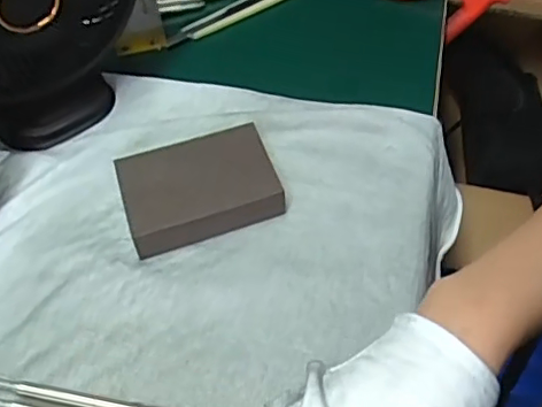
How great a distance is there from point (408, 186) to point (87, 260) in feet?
0.70

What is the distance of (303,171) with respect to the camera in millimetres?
459

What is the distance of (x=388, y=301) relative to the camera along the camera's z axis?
0.38m

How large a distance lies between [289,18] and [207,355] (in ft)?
1.10

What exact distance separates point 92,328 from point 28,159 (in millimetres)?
143

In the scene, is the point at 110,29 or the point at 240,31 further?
the point at 240,31

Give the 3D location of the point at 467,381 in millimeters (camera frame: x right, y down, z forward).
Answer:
(90, 81, 288)

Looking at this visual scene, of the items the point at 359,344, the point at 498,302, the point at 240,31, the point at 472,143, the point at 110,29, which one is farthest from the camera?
the point at 472,143

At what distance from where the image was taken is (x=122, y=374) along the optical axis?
37.7cm

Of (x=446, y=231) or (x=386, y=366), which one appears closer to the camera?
(x=386, y=366)

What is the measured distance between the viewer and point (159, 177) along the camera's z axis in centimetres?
42.5

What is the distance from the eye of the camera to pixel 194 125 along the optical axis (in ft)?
1.55

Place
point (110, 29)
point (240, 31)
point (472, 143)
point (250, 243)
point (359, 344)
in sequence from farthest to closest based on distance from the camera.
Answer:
point (472, 143)
point (240, 31)
point (110, 29)
point (250, 243)
point (359, 344)

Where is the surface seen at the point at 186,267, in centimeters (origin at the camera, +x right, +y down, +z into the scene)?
(-5.1, 3.9, 41.2)

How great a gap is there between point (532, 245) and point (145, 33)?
0.37 meters

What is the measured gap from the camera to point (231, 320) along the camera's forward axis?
388mm

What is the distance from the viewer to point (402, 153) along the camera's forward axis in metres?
0.46

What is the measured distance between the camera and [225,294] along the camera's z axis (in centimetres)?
39.5

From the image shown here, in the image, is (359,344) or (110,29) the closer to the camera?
(359,344)

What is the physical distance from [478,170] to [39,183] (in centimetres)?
48.1

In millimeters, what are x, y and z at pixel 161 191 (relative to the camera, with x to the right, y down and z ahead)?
(-68, -8, 418)

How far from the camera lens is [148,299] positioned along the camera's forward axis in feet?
1.31

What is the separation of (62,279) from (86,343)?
1.82 inches
